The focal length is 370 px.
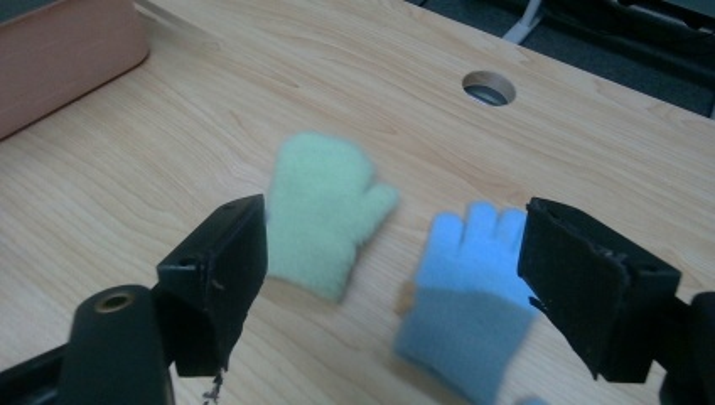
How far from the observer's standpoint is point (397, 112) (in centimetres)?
31.2

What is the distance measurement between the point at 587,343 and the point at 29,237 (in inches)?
11.66

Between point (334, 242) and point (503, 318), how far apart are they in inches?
4.12

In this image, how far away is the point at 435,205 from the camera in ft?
0.85

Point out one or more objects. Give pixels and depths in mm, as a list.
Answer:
- fluffy blue knitted glove [471,286]: 216 mm

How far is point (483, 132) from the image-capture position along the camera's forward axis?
305mm

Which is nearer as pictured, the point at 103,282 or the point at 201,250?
the point at 201,250

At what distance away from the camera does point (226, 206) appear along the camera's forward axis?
0.296 ft

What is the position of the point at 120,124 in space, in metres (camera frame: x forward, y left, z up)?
(0.286, 0.185, 0.061)

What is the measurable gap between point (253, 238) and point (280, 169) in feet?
0.53

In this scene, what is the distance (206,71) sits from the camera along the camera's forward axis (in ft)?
1.07

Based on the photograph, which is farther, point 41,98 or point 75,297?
point 41,98

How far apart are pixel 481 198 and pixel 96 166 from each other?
10.97 inches

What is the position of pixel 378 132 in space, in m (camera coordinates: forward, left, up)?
(0.298, -0.018, 0.056)

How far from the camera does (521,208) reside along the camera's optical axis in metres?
0.26

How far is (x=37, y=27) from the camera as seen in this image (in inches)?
9.69

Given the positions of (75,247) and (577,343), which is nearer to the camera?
(577,343)

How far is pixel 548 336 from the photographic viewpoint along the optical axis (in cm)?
21.3
